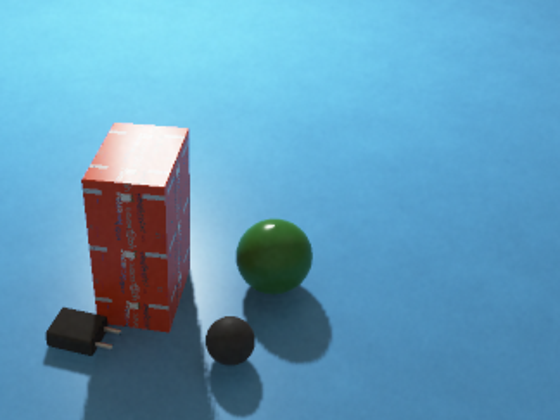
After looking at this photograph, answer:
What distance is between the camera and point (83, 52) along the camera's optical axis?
3.640ft

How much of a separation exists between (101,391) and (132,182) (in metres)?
0.167

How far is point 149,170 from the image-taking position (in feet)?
1.892

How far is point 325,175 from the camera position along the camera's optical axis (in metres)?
0.864

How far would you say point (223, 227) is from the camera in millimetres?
773

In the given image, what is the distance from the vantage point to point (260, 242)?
2.153 ft

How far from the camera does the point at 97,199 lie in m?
0.570

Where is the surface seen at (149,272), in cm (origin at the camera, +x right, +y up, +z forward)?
(-10.5, -4.9, 60.5)

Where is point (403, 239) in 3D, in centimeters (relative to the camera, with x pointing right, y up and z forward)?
(11.5, -3.0, 77.4)

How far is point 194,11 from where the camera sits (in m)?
1.250

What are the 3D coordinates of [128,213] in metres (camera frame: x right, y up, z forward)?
(-0.115, -0.002, 0.575)

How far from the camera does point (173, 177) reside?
58.8cm

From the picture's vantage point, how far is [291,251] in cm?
65.5
